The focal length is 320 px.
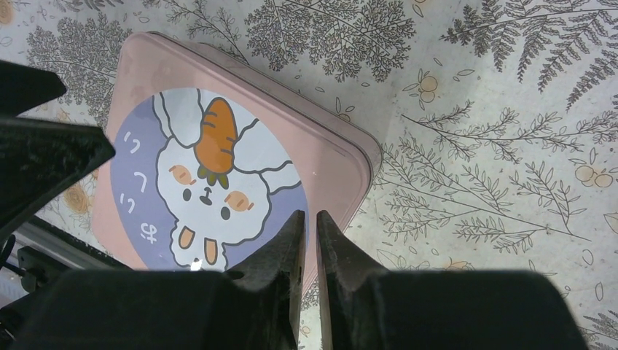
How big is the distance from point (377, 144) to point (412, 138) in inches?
0.95

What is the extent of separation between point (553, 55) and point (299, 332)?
0.284 metres

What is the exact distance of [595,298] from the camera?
0.201 m

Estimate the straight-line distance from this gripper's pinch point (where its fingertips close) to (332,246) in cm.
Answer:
5.1

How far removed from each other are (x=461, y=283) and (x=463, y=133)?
0.632 ft

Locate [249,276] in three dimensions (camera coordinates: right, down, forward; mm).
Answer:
(-15, 23, 73)

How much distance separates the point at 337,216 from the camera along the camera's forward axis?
18.3 centimetres

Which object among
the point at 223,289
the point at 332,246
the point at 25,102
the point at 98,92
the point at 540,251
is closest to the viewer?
the point at 223,289

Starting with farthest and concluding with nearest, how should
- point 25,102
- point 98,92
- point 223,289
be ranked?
point 98,92 → point 25,102 → point 223,289

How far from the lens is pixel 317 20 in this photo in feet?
0.706

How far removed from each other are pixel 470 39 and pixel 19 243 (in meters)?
0.569

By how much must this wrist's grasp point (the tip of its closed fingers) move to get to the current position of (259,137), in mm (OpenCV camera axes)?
(-30, -43, 37)

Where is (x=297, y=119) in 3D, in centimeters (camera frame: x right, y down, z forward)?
(-0.8, -3.3, 17.6)

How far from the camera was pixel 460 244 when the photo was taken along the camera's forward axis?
0.221 metres

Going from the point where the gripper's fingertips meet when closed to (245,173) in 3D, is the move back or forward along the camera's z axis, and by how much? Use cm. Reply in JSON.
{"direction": "forward", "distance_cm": 4.8}

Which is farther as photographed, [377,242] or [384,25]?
[377,242]

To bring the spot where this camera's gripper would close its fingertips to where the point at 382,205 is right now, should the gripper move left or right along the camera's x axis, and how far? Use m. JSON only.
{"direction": "right", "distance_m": 0.053}

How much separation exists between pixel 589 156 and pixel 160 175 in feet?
0.894

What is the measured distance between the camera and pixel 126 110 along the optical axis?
0.214m

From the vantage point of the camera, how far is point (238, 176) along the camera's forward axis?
0.200m

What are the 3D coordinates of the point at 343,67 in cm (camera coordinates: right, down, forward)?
(2.2, -7.7, 21.7)

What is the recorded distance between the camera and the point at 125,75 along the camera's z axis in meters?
0.207

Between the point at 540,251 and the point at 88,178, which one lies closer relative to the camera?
the point at 540,251

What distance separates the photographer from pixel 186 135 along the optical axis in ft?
0.673

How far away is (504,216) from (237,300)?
0.214m

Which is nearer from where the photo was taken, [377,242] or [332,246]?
[332,246]

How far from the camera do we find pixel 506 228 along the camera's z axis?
20.8cm
